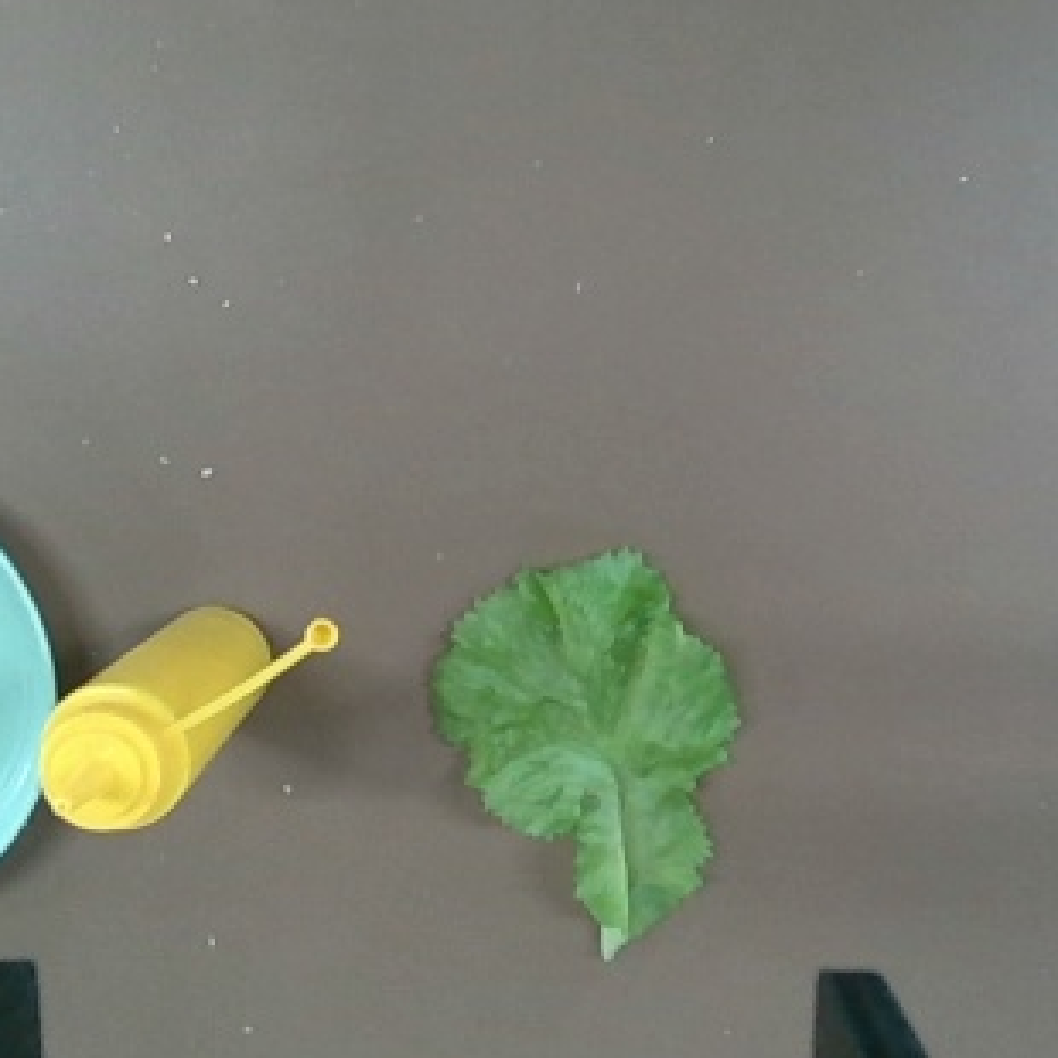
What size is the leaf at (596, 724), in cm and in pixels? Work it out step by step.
Real size ≈ 14.4 cm
Edge pixels: (502, 593), (702, 870)
Size in the image = sqrt((702 - 502)^2 + (870 - 593)^2) = 342 px
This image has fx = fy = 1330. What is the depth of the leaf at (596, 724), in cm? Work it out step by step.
Depth = focal length * real size / size in the image = 1330 * 14.4 / 342 = 56.0 cm
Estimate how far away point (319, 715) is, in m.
0.553
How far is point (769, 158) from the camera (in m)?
0.526
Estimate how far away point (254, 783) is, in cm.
55.6
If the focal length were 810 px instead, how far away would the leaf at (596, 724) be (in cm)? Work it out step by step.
Depth = focal length * real size / size in the image = 810 * 14.4 / 342 = 34.1 cm
